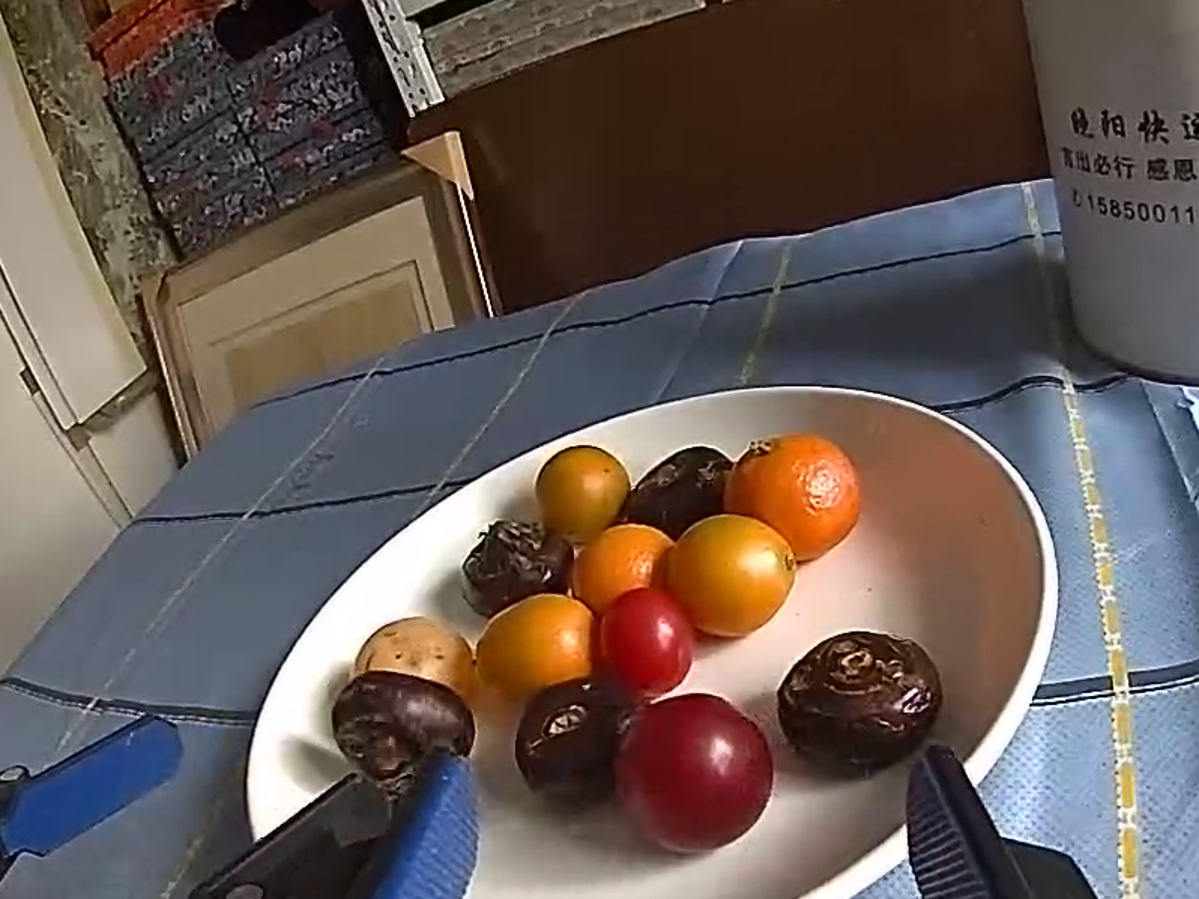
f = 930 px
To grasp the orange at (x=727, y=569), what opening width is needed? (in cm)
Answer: 4
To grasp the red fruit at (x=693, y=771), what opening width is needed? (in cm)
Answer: 4
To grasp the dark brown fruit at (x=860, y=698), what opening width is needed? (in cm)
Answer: 4
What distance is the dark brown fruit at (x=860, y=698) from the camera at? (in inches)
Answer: 9
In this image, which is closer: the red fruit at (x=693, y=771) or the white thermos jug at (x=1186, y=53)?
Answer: red fruit
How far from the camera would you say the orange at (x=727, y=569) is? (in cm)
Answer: 28
